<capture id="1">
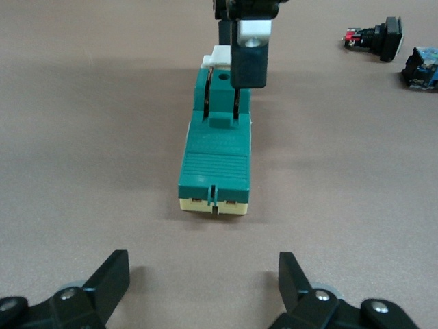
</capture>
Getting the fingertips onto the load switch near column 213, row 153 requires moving 0.006 metres right, 0.070 metres up and 0.014 metres forward.
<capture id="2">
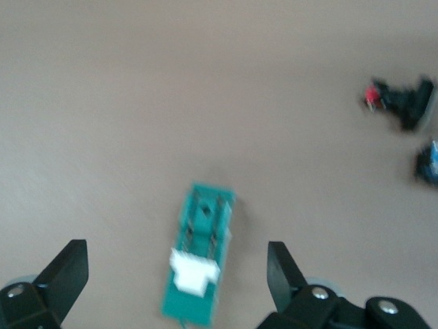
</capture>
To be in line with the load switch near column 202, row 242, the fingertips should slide 0.015 metres right.
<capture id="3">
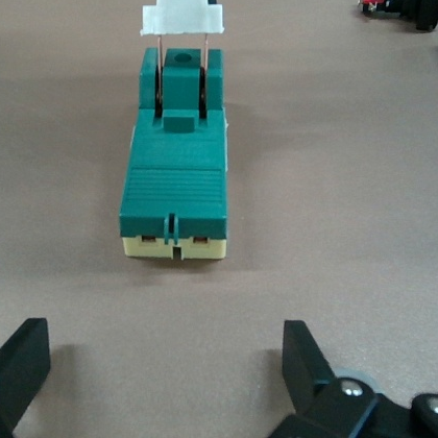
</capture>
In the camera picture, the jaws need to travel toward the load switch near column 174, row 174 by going up.
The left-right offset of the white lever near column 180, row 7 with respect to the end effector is 0.005 metres right.
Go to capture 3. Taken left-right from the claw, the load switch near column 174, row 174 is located 0.003 metres right.
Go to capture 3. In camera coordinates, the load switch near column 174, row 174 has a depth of 0.173 metres.
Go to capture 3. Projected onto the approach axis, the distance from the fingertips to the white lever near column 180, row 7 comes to 0.051 metres.
